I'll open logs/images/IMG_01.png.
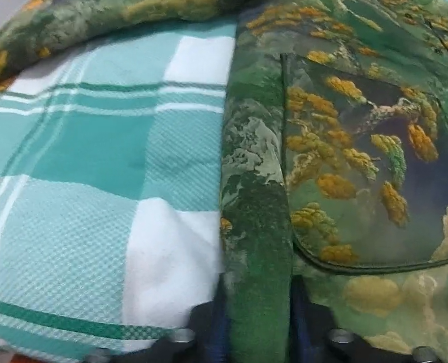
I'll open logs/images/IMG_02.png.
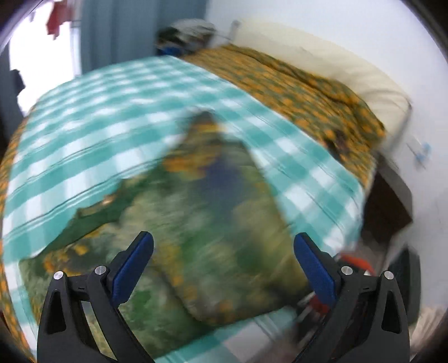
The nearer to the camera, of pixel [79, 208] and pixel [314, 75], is pixel [79, 208].
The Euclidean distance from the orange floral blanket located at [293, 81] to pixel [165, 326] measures one thousand one hundred seventy-nine millimetres.
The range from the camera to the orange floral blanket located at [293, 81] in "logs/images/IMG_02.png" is eight hundred twenty-eight millimetres.
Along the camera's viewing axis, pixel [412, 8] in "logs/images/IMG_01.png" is two hundred seventy-eight millimetres out.
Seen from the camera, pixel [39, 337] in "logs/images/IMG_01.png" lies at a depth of eighty-eight millimetres.
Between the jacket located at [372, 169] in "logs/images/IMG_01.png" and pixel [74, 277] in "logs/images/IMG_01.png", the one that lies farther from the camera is the jacket located at [372, 169] in "logs/images/IMG_01.png".
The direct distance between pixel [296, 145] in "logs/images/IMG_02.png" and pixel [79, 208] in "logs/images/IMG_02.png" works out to seven hundred sixteen millimetres.
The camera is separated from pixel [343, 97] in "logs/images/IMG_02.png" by six hundred ninety-eight millimetres.
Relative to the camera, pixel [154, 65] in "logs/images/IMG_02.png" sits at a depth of nine hundred forty-three millimetres.
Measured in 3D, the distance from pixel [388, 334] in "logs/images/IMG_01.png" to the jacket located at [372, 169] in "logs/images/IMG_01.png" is eighty-five millimetres.
